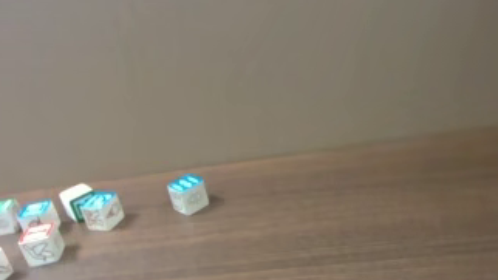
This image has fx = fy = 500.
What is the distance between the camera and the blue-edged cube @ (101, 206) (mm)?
528 millimetres

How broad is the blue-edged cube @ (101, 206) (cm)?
4.0 centimetres

